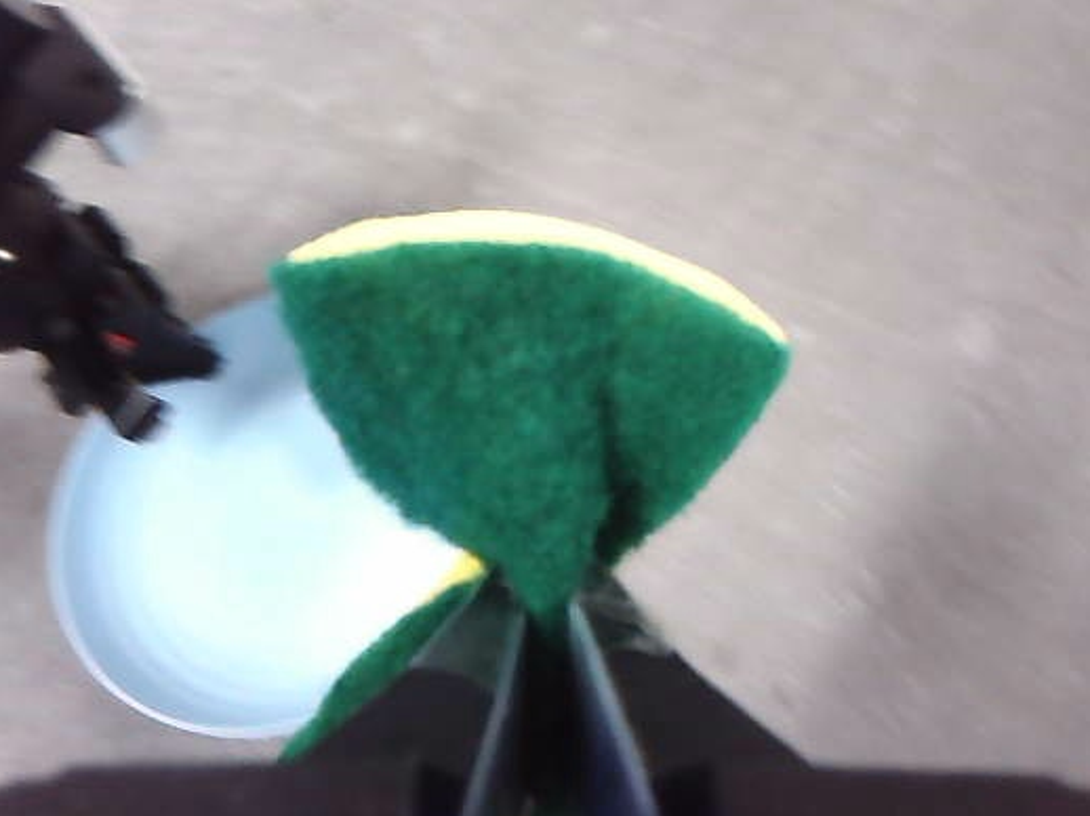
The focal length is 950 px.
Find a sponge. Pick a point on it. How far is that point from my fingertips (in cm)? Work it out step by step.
Where the fingertips would meet: pixel (546, 582), depth: about 13.4 cm
Sponge: pixel (537, 379), depth: about 11.6 cm
Forward = object depth - fingertip depth = 11.6 - 13.4 = -1.8 cm
Right of the fingertips: about -0.1 cm
Down from the fingertips: about -2.8 cm
Straight-line distance = sqrt(forward^2 + right^2 + down^2) = sqrt((-1.8)^2 + (-0.1)^2 + (-2.8)^2) = 3.3 cm
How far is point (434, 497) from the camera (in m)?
0.122
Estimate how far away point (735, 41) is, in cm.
54.1
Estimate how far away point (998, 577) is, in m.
0.368
